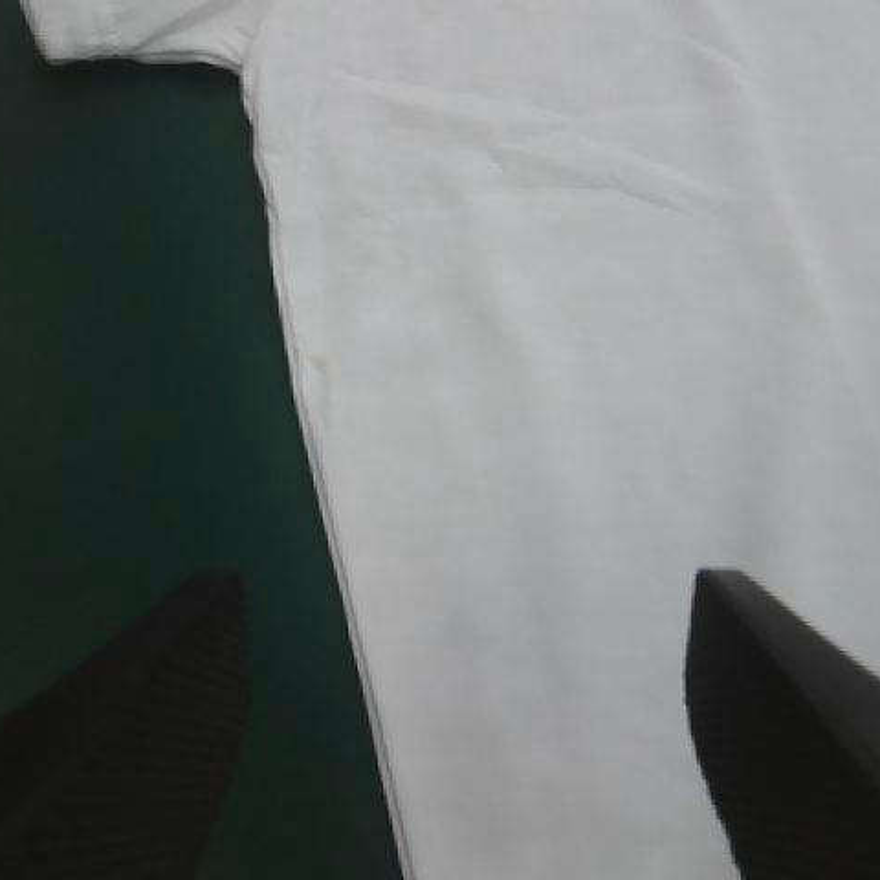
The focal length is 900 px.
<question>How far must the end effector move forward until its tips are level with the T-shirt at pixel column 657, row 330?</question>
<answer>16.1 cm</answer>
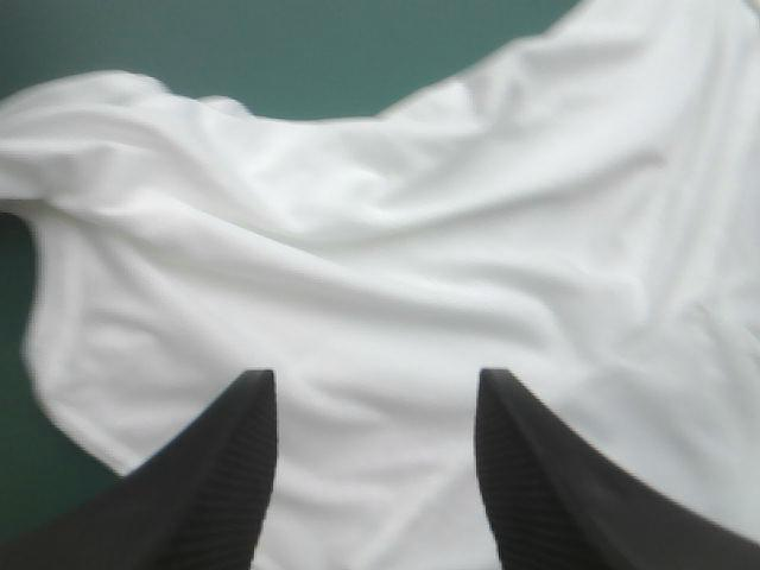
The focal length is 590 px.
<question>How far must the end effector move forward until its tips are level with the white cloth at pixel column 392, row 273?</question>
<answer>19.7 cm</answer>
